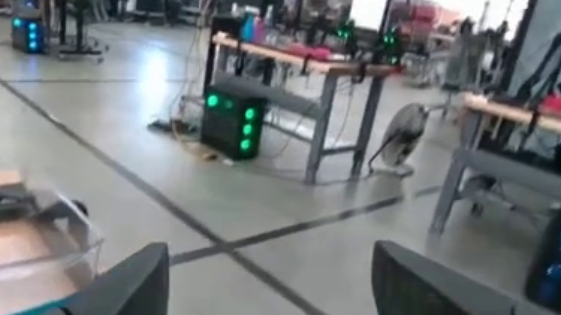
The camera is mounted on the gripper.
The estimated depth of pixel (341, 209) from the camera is 3.07 metres.
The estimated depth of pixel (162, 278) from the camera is 0.09 metres.
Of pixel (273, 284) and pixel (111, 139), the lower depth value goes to pixel (273, 284).
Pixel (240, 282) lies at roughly 2.09 metres from the camera.
